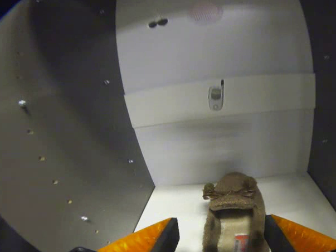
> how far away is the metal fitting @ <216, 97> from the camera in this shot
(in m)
0.301 m
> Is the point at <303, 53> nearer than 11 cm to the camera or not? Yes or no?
No
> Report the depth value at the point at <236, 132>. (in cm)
31.3 cm
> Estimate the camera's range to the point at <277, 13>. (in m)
0.217 m
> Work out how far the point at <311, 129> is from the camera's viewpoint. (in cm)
26.7 cm
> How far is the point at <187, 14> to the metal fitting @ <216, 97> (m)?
0.184 m
